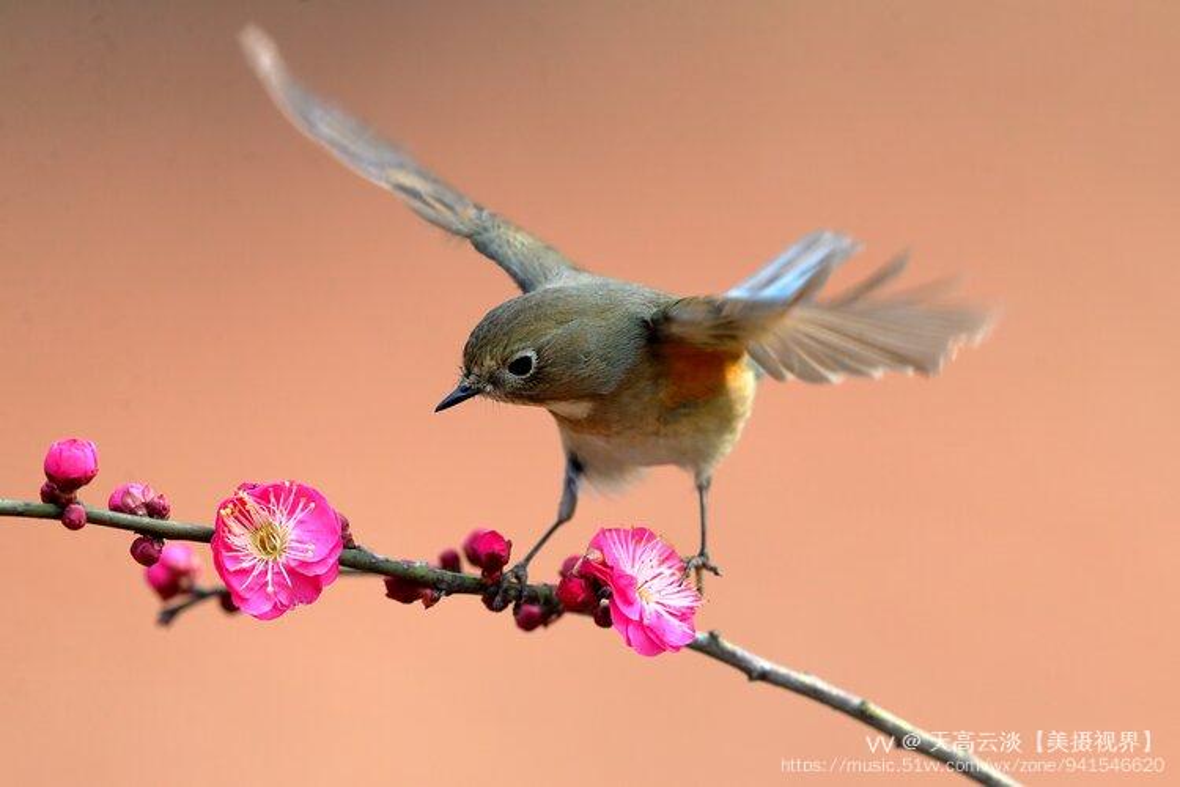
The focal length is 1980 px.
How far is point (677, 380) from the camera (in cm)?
37.6
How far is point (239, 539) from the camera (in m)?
0.297
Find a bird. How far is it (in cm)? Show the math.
Pixel: (642, 334)
Edges: (246, 51), (932, 372)
Size in the image = sqrt((932 - 246)^2 + (372 - 51)^2) = 757 px
Actual size: about 14.2 cm
Depth = focal length * actual size / size in the image = 1980 * 14.2 / 757 = 37.1 cm
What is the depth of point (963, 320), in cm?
32.2
